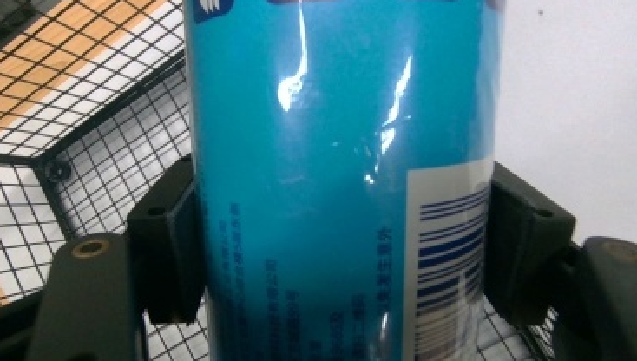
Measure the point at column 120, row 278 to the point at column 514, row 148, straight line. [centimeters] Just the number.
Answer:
18.6
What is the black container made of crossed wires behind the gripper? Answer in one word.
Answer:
Basket
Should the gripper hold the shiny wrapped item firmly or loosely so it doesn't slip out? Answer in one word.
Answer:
Firmly
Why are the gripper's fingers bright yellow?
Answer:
The gripper's fingers are black, not yellow.
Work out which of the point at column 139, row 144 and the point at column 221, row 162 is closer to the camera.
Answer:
point at column 221, row 162
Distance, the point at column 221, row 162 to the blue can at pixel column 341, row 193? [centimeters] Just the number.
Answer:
2.4
